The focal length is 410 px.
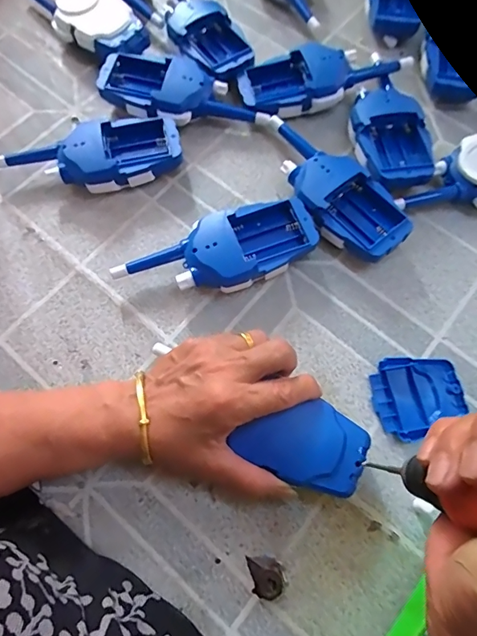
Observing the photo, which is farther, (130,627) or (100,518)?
(100,518)

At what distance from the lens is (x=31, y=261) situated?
349mm

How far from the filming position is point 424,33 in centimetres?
39.7

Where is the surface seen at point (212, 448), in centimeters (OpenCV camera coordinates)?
(-1.7, 8.3, 25.8)

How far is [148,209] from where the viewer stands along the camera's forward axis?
1.212 ft

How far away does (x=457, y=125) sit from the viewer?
38.7cm

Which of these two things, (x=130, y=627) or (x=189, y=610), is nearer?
(x=130, y=627)

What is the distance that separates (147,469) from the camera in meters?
0.294

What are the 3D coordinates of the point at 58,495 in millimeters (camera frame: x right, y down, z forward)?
(-128, 127, 290)

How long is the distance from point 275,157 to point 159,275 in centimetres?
16.0

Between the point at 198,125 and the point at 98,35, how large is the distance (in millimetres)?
125

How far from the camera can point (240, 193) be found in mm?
373

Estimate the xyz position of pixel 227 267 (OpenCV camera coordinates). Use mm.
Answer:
(-9, -40, 318)

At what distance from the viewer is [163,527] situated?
0.285m

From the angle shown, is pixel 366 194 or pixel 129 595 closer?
pixel 129 595

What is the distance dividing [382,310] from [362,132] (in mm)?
158

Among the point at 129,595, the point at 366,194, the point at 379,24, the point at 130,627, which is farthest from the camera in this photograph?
the point at 379,24

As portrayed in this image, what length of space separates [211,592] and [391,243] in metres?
0.286

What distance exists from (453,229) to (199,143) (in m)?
0.246

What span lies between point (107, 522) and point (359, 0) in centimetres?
54.6

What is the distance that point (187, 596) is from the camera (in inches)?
10.61

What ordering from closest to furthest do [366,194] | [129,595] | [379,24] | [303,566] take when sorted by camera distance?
[129,595] < [303,566] < [366,194] < [379,24]

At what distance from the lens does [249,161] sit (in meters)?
0.383
